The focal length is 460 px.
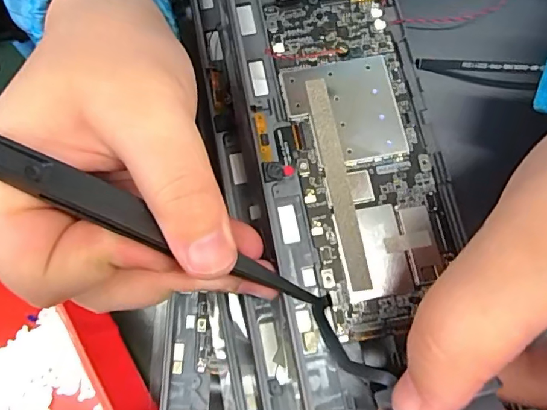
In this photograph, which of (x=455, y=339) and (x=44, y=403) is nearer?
(x=455, y=339)

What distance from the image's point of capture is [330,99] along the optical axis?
0.166 meters

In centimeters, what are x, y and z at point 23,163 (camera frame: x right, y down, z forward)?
(-6.5, -1.1, 11.5)

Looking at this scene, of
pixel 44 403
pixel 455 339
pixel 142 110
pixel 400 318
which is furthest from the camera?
pixel 44 403

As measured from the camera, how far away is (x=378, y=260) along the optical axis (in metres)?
0.154

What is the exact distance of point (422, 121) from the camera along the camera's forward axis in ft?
0.548

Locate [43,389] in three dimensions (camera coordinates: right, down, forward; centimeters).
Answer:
(-12.6, 10.0, 25.0)

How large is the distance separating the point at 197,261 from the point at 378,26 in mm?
115

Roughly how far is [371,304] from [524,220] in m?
0.068

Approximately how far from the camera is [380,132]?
0.163 meters

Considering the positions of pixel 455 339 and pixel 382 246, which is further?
pixel 382 246

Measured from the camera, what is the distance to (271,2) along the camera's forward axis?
17.5 cm

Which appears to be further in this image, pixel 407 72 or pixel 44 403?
pixel 44 403

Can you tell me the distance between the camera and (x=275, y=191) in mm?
159

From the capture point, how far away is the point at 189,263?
120 mm

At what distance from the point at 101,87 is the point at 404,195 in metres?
0.103

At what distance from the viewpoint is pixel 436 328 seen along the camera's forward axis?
10.4 centimetres

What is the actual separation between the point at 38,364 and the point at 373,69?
0.233m

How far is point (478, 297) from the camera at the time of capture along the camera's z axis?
0.319 ft

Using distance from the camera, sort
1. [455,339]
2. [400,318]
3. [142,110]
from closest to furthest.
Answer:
[455,339]
[142,110]
[400,318]

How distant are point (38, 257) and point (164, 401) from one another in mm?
114

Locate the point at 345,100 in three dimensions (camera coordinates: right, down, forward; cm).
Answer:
(2.6, -3.8, 16.6)
